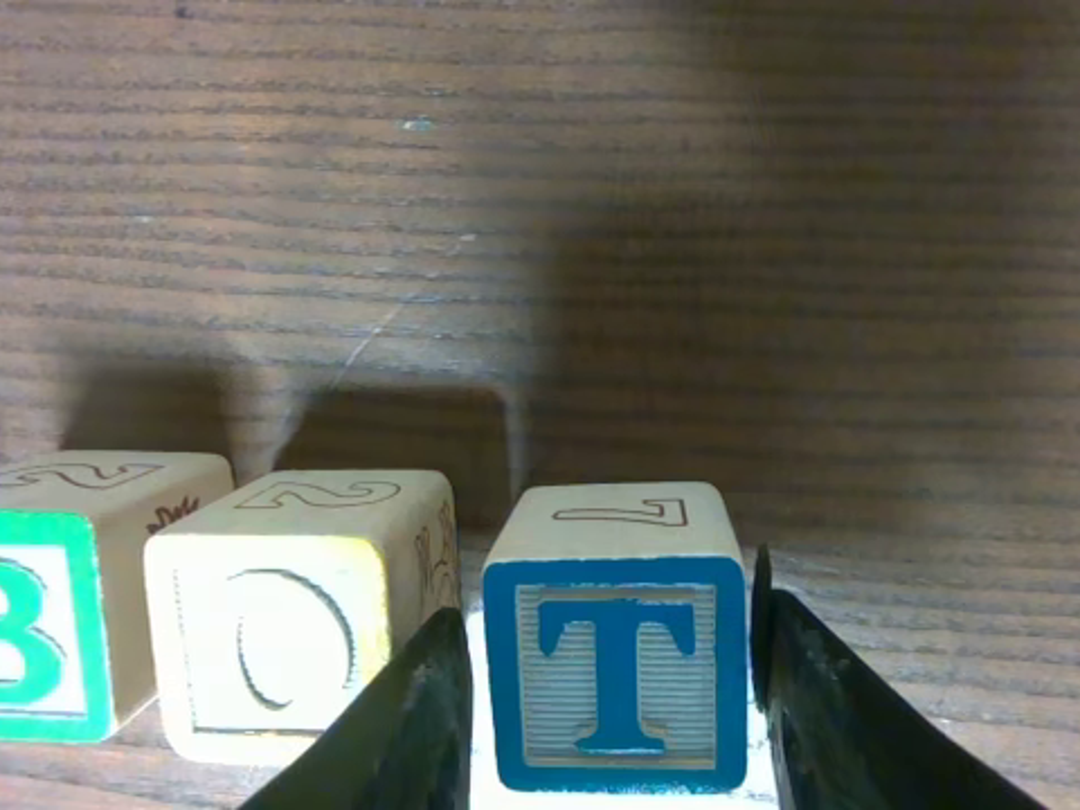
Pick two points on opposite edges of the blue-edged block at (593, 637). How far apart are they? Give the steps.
Actual size ≈ 2.8 cm
Edges: (487, 637), (745, 637)
Apparent size = 745 − 487 = 258 px
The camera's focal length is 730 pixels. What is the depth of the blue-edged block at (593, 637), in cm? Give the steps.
Depth = focal length × actual size / apparent size = 730 × 2.8 / 258 = 7.9 cm
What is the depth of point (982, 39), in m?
0.098
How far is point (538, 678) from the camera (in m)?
0.080
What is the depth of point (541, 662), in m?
0.080
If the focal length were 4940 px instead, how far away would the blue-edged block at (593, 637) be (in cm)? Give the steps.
Depth = focal length × actual size / apparent size = 4940 × 2.8 / 258 = 53.6 cm
